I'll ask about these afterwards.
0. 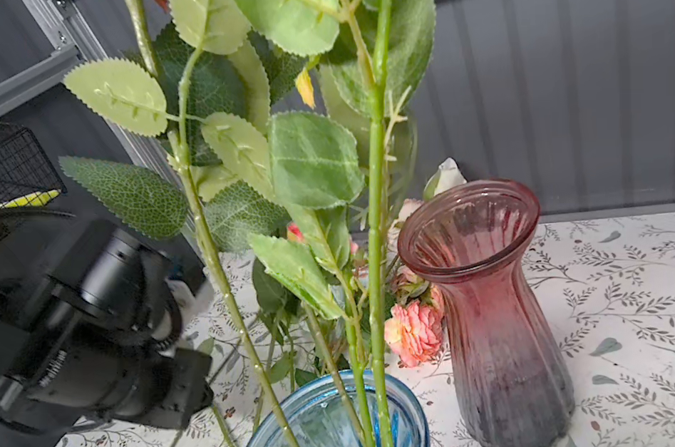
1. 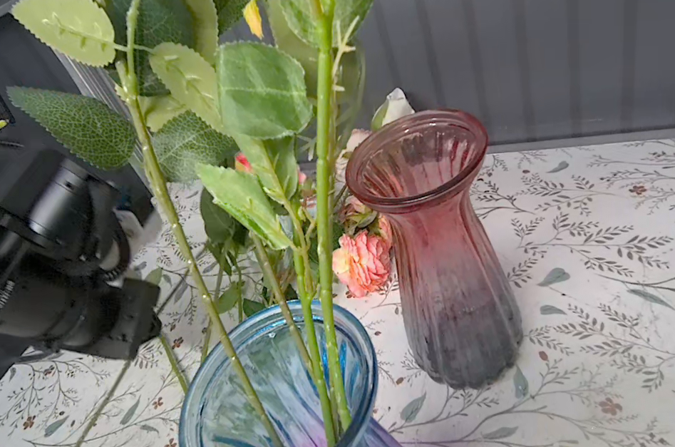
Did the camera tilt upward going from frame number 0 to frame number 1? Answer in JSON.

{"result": "no"}

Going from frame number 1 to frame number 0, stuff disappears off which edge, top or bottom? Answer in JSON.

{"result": "bottom"}

